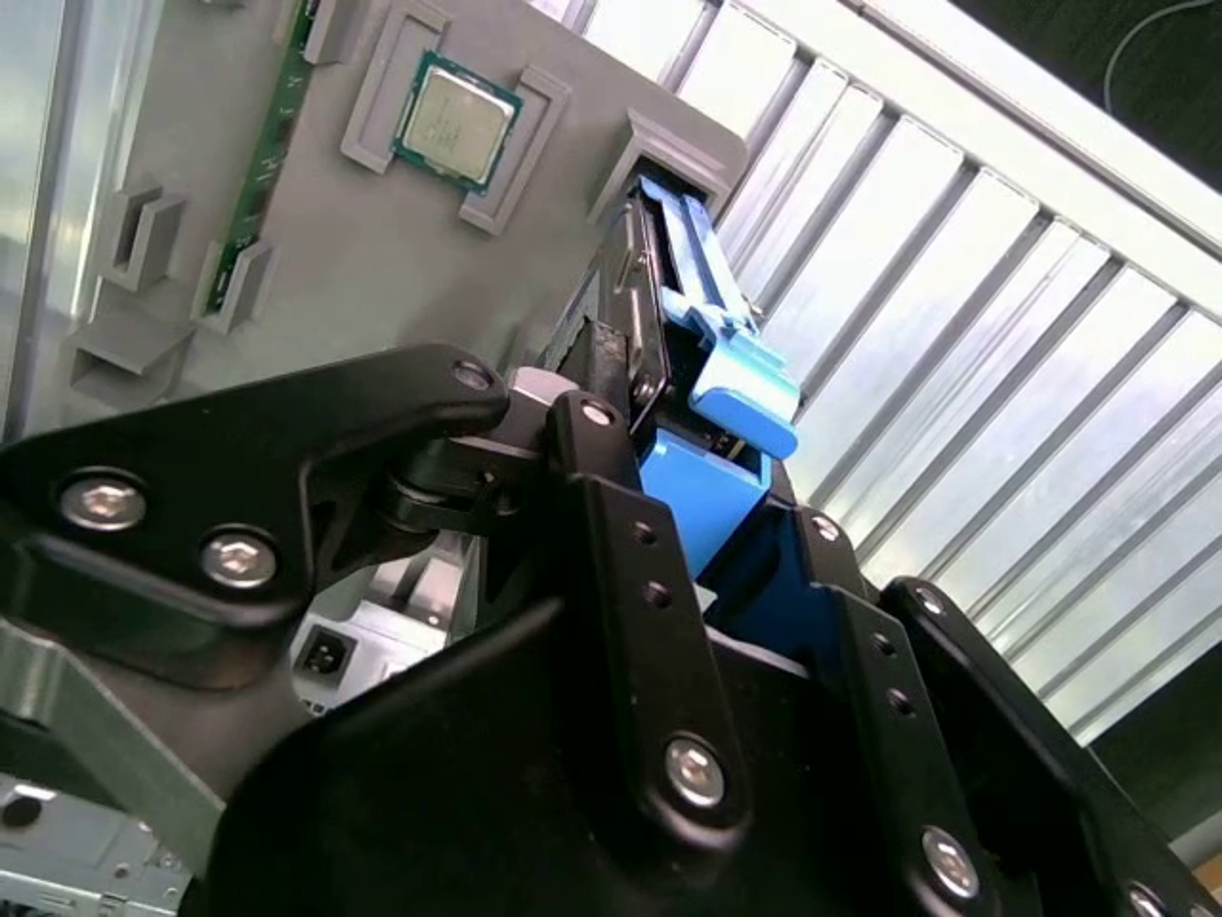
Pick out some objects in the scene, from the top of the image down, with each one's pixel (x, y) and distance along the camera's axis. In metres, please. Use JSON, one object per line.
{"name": "CPU processor chip", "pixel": [457, 123], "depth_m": 0.268}
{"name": "green RAM stick", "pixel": [256, 191], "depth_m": 0.276}

